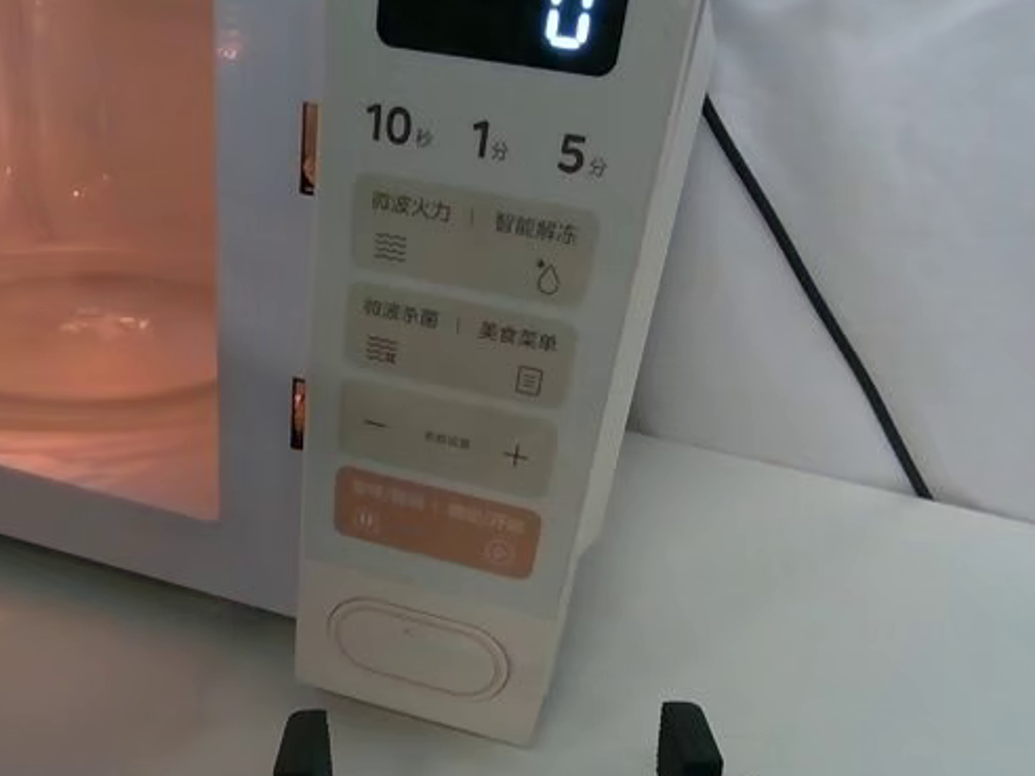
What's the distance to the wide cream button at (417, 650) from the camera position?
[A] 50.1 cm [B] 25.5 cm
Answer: [B]
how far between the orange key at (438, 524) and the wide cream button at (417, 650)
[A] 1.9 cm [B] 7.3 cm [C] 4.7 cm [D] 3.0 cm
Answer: [C]
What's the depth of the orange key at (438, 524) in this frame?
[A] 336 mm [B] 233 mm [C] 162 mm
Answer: [B]
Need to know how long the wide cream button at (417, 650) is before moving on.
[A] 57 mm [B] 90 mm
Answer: [A]
